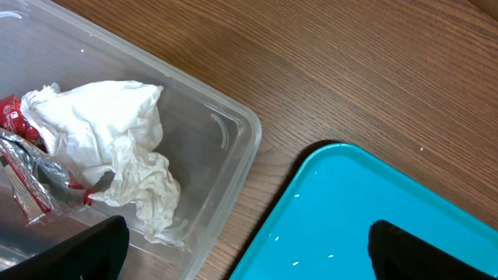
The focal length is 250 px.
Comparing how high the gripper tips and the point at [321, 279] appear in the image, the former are higher.
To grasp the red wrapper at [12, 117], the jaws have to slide left.
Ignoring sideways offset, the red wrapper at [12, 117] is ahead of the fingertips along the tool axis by 6 in.
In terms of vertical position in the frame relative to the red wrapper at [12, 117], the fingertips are further down.
